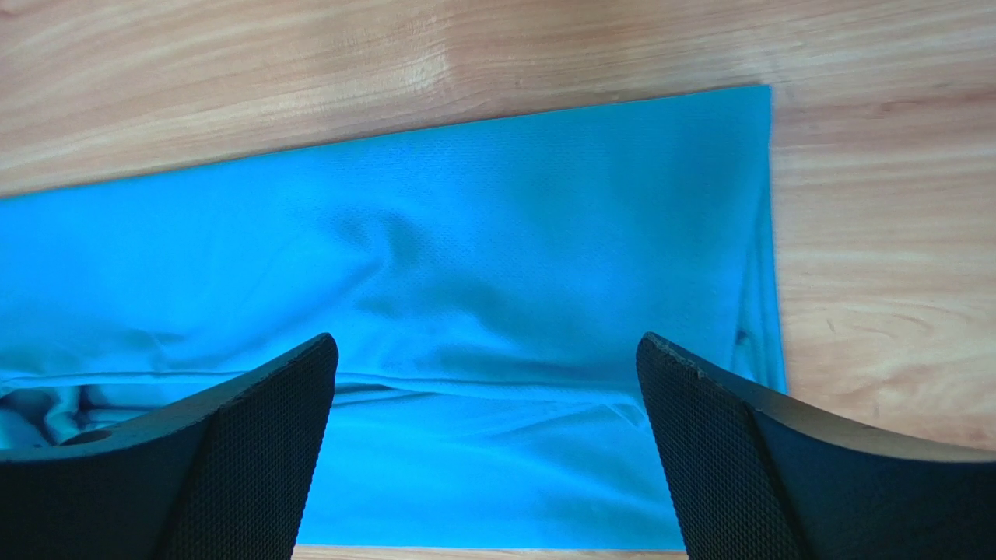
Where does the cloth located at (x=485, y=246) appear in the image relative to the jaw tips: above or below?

above

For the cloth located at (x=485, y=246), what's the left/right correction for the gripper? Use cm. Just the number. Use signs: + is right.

-0.2

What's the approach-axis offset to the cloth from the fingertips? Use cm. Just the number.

6.0

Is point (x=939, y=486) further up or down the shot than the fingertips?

down

